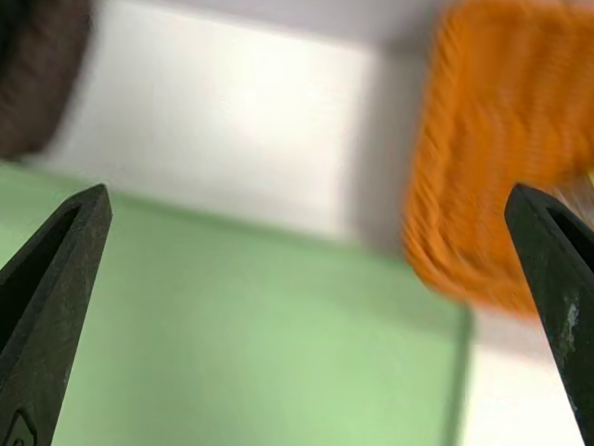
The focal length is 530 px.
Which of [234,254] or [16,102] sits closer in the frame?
[16,102]

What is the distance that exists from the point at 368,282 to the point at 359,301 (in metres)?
0.014

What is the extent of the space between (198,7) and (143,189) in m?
0.162

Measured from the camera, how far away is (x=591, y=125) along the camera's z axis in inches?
15.90

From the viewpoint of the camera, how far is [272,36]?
1.406 ft

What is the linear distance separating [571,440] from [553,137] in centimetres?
21.0

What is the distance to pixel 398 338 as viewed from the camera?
355 mm

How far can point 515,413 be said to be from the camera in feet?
1.140

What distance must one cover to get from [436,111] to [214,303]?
0.185 m

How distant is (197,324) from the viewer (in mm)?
349

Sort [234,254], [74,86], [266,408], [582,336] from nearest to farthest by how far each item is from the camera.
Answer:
[582,336] < [266,408] < [234,254] < [74,86]

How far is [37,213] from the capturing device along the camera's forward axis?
36.6cm

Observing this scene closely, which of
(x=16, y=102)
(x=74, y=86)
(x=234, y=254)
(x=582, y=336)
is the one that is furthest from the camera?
(x=74, y=86)

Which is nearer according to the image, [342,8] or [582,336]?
[582,336]

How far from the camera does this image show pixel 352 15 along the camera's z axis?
0.400m

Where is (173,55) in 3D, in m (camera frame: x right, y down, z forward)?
(-0.100, -0.134, 0.419)

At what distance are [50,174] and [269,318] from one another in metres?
0.191

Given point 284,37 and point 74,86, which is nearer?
point 74,86

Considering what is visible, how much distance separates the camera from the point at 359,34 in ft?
1.372

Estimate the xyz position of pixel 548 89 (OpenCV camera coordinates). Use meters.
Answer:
(0.178, -0.095, 0.387)

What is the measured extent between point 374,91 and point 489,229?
13.6 centimetres

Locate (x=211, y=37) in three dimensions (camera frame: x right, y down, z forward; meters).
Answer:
(-0.070, -0.150, 0.426)

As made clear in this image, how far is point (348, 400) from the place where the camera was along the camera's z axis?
341 mm
